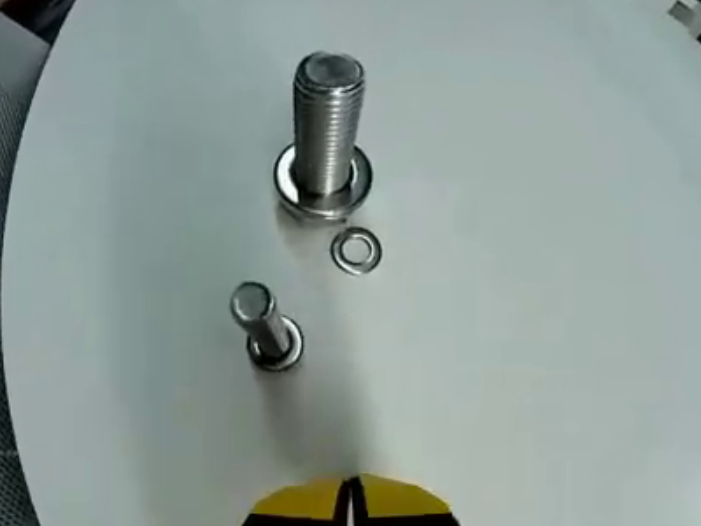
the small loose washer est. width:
20 mm.
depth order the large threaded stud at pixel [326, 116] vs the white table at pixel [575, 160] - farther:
The white table.
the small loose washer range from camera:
145 mm.
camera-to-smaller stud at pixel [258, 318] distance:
73 mm.
